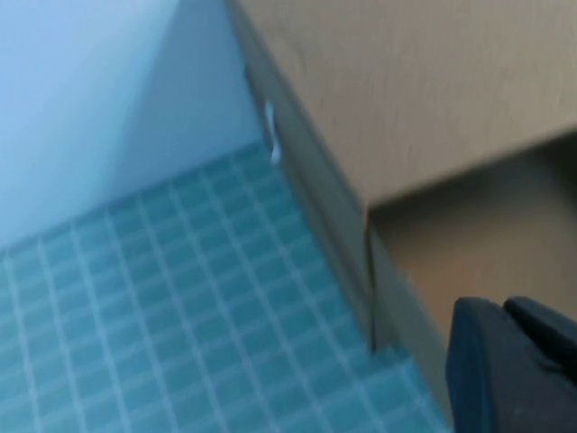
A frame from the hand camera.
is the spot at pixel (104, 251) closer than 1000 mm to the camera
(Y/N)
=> Y
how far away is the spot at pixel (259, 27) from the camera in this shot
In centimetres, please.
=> 57.8 cm
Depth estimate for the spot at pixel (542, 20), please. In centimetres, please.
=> 50.1 cm
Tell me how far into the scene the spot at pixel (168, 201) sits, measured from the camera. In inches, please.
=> 28.7 in
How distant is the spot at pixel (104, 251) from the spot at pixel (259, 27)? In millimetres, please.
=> 338 mm
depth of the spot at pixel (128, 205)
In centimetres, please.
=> 73.9 cm
